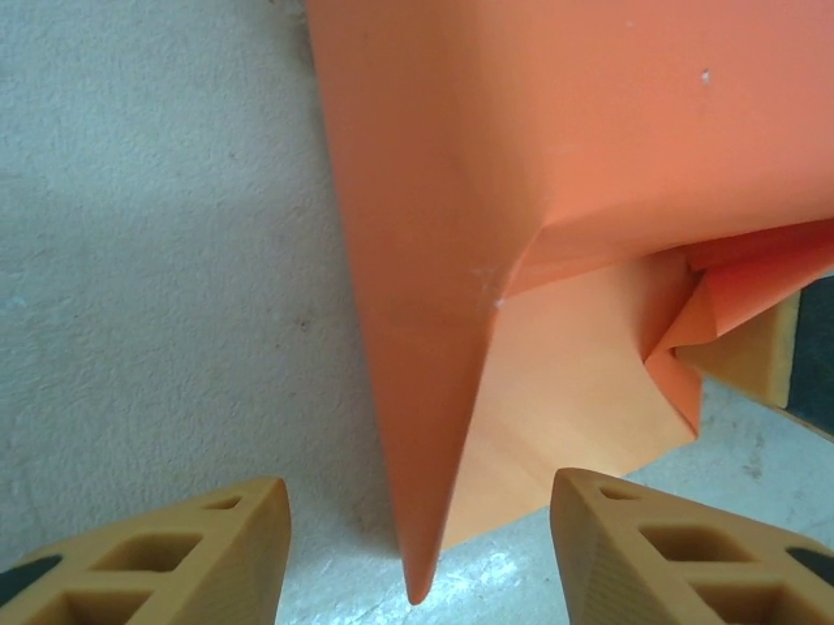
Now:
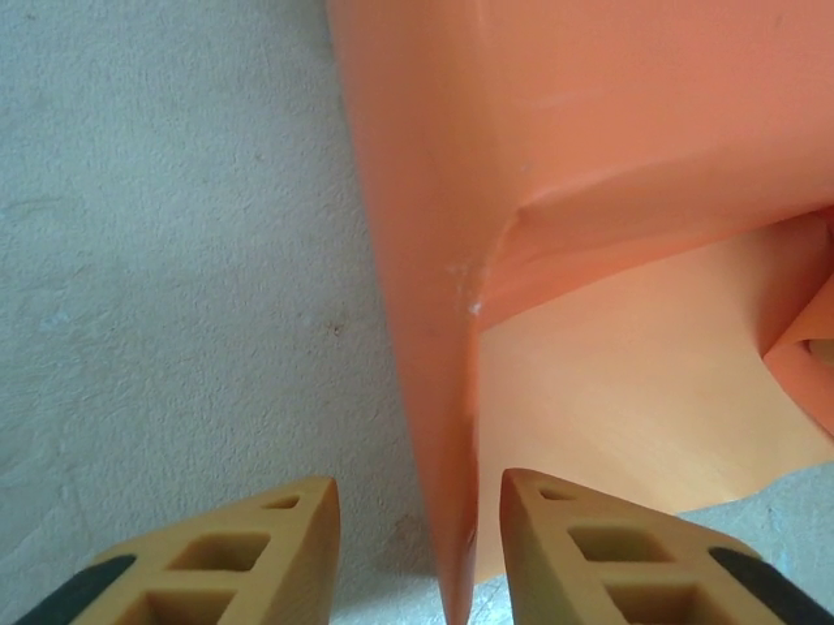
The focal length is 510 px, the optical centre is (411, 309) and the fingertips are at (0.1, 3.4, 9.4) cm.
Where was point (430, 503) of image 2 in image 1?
[398, 487]
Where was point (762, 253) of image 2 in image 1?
[641, 277]
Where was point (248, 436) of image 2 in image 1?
[216, 427]
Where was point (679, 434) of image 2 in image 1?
[582, 423]
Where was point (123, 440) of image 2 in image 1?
[83, 432]
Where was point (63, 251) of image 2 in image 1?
[21, 232]
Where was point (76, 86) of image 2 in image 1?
[41, 62]
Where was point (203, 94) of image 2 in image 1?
[179, 88]
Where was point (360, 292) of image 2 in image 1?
[326, 291]
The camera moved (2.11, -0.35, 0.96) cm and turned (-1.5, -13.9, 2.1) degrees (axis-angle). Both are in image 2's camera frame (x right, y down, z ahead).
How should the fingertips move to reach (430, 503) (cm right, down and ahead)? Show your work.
Same point in image 1: (398, 487)
Lens distortion: small
Without the rotation = (398, 487) rotated by (1.5, 13.9, -2.1) degrees = (530, 474)
Parallax in x = 530 − 430 = 100 px
Pixels from centre = 530 − 411 = 119 px
Depth = (focal length × move right − pixels from centre × move ahead) / parallax = (510 × 2.11 − 119 × 0.96) / 100 = (1076.1 − 114.24) / 100 = 961.86 / 100 = 9.6 cm
Right of the camera = (x − centre x) × depth / focal length = (430 − 411) × 9.6 / 510 = 0.4 cm
Down from the camera = (y − centre y) × depth / focal length = (503 − 309) × 9.6 / 510 = 3.7 cm
From the fingertips = (right, down, depth) − fingertips = (0.4, 3.7, 9.6) − (0.1, 3.4, 9.4) = (0.3, 0.3, 0.2) cm
Is that point where the fingertips would close? yes
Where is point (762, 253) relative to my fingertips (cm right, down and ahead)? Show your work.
Same point in image 1: (641, 277)
Lens distortion: small
Without the rotation = (641, 277) rotated by (1.5, 13.9, -2.1) degrees = (811, 245)
Parallax in x = 811 − 762 = 49 px
Pixels from centre = 811 − 411 = 400 px
Depth = (focal length × move right − pixels from centre × move ahead) / parallax = (510 × 2.11 − 400 × 0.96) / 49 = (1076.1 − 384) / 49 = 692.1 / 49 = 14.1 cm
Right of the camera = (x − centre x) × depth / focal length = (762 − 411) × 14.1 / 510 = 9.7 cm
Down from the camera = (y − centre y) × depth / focal length = (253 − 309) × 14.1 / 510 = -1.5 cm
From the fingertips = (right, down, depth) − fingertips = (9.7, -1.5, 14.1) − (0.1, 3.4, 9.4) = (9.6, -4.9, 4.7) cm
Is that point where the fingertips would close? no
